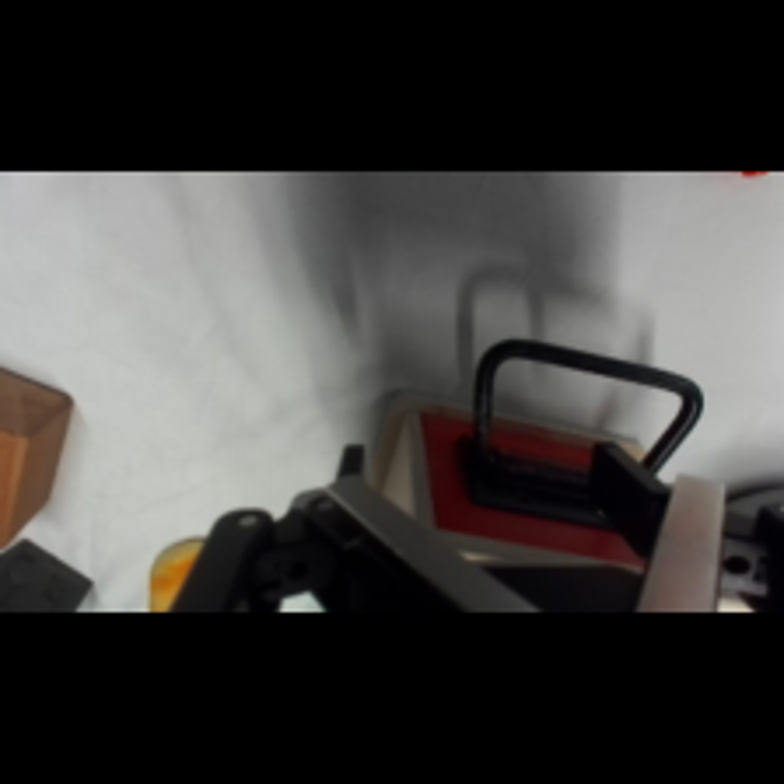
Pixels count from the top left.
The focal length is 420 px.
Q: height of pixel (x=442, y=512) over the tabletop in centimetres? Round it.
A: ~8 cm.
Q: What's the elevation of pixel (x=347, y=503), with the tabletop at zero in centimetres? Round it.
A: ~13 cm.
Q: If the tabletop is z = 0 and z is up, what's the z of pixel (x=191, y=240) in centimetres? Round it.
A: ~0 cm.
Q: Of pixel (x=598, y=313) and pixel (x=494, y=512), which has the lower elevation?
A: Pixel (x=598, y=313).
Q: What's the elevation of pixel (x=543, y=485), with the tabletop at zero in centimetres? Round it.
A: ~6 cm.
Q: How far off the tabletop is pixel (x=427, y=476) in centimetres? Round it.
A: ~6 cm.
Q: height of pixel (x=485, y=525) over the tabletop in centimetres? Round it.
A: ~9 cm.
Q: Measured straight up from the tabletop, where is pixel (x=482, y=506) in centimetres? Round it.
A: ~7 cm.
